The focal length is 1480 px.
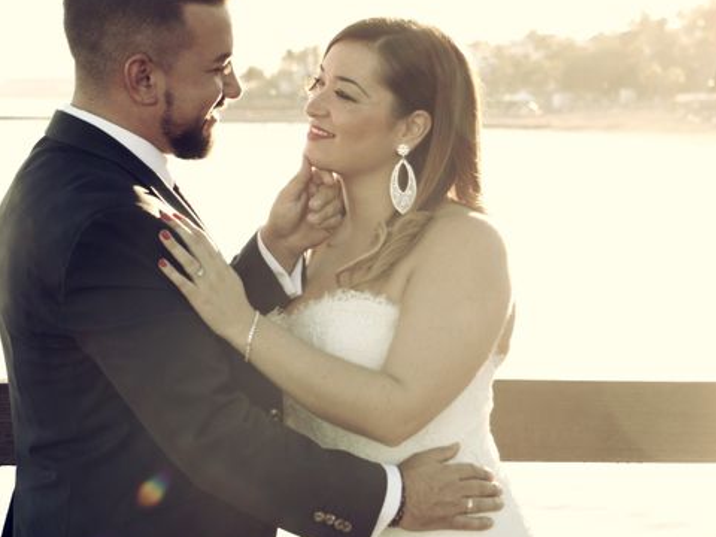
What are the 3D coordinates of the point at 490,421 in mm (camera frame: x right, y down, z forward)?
(302, 349, 3385)

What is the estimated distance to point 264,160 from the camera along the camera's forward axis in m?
71.0

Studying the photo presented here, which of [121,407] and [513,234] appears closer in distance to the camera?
[121,407]

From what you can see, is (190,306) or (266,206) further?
(266,206)

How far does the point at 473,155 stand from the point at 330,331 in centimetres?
54

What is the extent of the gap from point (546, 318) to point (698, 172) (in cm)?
5112

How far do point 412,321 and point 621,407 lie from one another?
0.56 m

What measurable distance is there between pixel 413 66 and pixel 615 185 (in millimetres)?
64604

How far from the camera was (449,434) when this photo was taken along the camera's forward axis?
10.7 feet

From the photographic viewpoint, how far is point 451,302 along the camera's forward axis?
125 inches

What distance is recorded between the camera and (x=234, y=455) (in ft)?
8.94

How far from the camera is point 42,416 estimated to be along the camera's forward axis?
2.80 m

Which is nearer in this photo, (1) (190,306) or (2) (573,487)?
(1) (190,306)

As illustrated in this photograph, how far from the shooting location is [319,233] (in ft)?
11.8

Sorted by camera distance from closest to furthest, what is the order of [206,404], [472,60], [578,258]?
[206,404]
[472,60]
[578,258]

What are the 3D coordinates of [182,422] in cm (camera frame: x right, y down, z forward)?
(-32, 28, 269)

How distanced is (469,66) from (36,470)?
1378 millimetres

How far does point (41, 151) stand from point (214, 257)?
0.40m

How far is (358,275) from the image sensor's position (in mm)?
3408

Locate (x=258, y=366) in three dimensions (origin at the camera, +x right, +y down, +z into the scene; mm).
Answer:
(-199, 196, 2978)

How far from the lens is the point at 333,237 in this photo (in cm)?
364

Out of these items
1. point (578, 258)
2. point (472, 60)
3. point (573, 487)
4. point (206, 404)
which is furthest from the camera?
point (578, 258)

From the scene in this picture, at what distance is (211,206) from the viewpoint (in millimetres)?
40997
